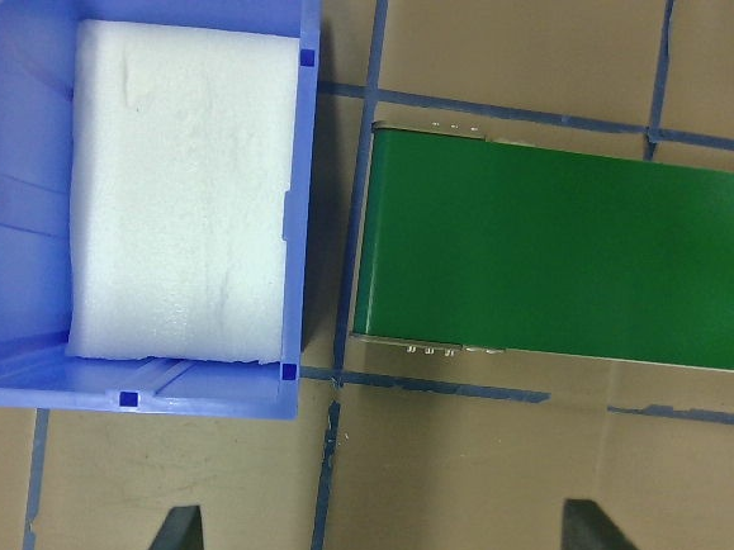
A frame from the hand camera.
1. lateral offset of the blue plastic bin at (17, 300) from the gripper fingers? Tell me briefly.
Approximately 0.223 m left.
2. In gripper-forward terms, how far away is the blue plastic bin at (17, 300) from the tips? Tell me briefly.
Around 0.233 m to go.
3. From the gripper's perspective, how far above or below its aim is the blue plastic bin at (17, 300)? Tell me briefly.
0.035 m up relative to the gripper axis.
